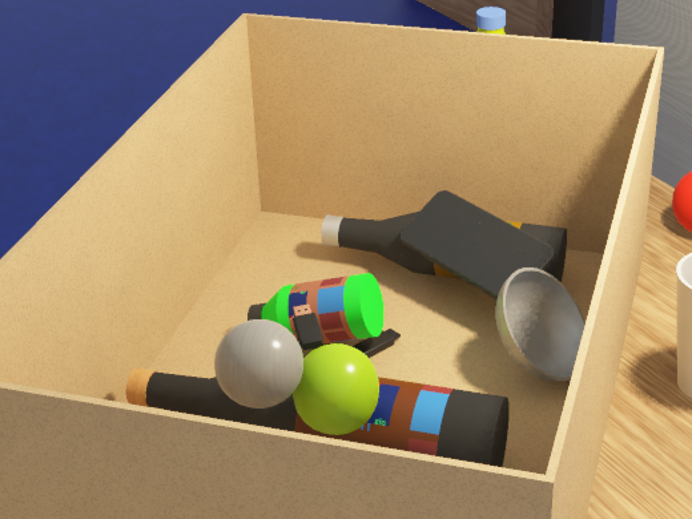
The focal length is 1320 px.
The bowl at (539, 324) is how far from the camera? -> I'd say 115.3 centimeters.
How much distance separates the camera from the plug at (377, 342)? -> That's 116.2 centimeters.
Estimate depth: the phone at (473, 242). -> It's roughly 119.7 centimeters from the lens.
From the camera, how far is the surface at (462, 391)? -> The surface at (462, 391) sits about 99.2 centimeters away.
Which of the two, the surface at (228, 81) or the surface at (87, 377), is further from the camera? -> The surface at (228, 81).
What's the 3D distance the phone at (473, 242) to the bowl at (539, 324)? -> That's roughly 10.0 centimeters.
